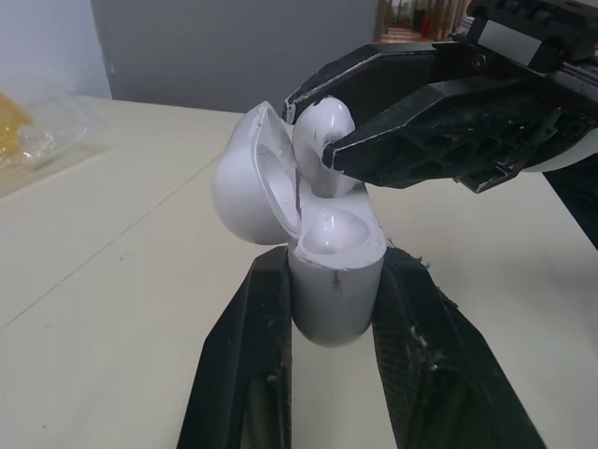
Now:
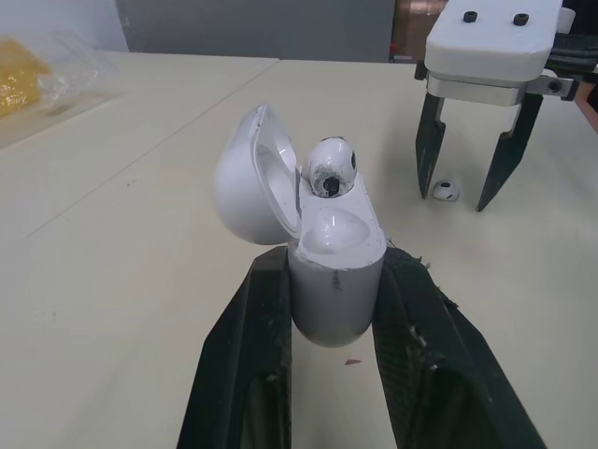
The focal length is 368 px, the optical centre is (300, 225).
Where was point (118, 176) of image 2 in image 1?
[103, 235]
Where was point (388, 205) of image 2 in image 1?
hidden
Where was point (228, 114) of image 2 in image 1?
[212, 169]
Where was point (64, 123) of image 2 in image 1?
[48, 177]
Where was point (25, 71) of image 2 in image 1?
[11, 127]
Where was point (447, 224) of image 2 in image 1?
hidden
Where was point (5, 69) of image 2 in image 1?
out of view
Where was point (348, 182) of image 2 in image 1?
moved
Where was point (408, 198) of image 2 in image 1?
hidden
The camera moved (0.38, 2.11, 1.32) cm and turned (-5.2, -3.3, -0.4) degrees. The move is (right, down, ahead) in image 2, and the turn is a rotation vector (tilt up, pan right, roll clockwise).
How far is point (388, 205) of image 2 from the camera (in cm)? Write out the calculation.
Same point in image 1: hidden, so can't triangulate
Depth ≈ 26.9 cm
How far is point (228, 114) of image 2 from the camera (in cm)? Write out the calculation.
Same point in image 1: (212, 169)
Lens distortion: small
With the camera's turn undone = (212, 169) rotated by (5.2, 3.3, 0.4) degrees = (233, 135)
Parallax in y = 135 - 114 = 21 px
Pixels from centre = 135 - 225 = -90 px
Depth = (focal length · move down - pixels from centre · move ahead) / parallax = (368 · 2.11 - (-90) · 1.32) / 21 = (776.48 - (-118.8)) / 21 = 895.28 / 21 = 42.6 cm
